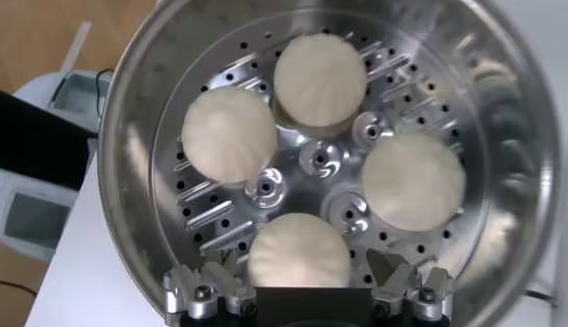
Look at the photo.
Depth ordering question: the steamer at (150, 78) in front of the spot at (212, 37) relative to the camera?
yes

